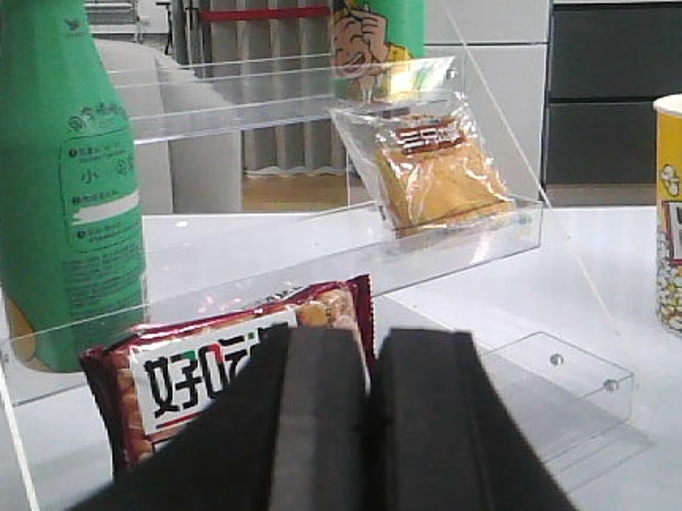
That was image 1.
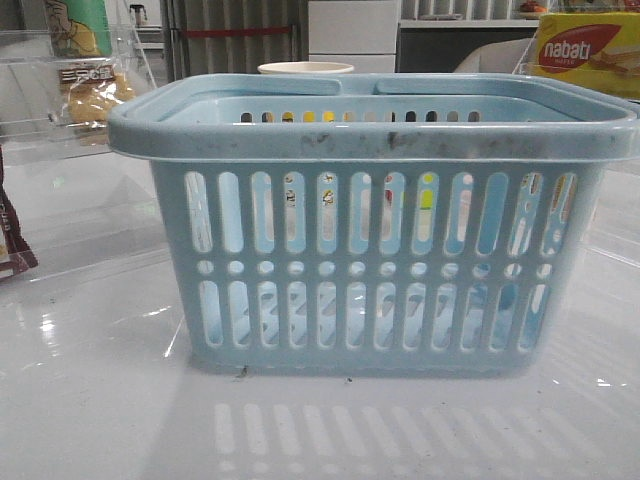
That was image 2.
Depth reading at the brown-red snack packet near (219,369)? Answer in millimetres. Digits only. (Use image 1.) 354
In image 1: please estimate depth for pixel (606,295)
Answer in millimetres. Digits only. 692
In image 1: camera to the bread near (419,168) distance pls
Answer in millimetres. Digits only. 489
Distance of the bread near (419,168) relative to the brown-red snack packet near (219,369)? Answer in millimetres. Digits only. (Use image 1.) 202
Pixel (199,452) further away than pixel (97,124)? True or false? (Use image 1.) False
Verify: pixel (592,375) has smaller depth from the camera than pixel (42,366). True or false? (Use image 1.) False
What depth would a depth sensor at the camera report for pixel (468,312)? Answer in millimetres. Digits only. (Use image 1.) 668
